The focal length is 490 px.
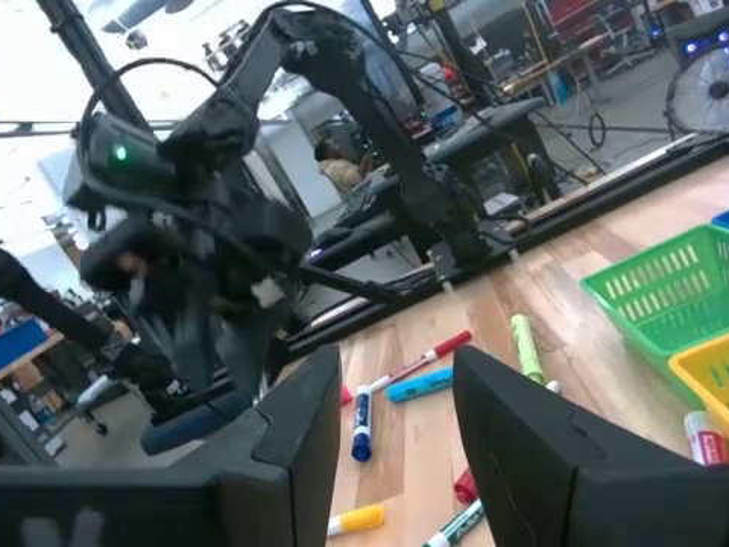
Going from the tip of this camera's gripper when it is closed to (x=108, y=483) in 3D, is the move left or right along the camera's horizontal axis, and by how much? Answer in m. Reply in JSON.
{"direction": "left", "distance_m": 0.026}

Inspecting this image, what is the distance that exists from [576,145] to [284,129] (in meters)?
2.326

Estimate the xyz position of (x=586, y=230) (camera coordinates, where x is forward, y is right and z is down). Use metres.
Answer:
(0.687, 0.305, -0.059)

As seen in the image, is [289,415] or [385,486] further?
[385,486]

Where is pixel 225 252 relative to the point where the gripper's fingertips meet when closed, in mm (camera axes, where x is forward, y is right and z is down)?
(262, -113, -35)

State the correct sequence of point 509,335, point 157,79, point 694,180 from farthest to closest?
point 157,79 > point 694,180 > point 509,335

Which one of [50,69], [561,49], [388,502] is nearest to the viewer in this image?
[388,502]

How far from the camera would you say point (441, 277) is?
746 mm

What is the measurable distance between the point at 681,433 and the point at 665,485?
0.328m

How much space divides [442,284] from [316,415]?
688 mm

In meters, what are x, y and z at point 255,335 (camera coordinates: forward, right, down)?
(0.393, -0.087, 0.049)

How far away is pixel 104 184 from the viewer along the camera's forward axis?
35.7cm

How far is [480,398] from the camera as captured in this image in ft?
0.287

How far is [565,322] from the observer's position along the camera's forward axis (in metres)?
0.499

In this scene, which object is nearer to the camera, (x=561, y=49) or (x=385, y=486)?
(x=385, y=486)

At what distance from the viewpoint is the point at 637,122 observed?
368.0cm

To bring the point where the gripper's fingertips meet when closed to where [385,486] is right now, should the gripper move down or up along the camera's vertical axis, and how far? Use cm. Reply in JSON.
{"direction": "down", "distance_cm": 15.7}

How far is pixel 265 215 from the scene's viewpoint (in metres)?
0.364

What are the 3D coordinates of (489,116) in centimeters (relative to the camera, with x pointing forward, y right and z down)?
(120.9, 30.3, -38.1)

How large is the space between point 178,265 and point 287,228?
0.085 metres

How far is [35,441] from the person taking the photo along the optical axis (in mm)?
3170

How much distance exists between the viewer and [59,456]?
360.8 cm

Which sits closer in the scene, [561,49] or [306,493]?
[306,493]

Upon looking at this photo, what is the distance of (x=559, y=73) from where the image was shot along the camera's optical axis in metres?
4.269

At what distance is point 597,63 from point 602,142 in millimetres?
1045

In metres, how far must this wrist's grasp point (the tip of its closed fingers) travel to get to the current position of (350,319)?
0.694

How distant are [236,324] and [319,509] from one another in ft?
1.058
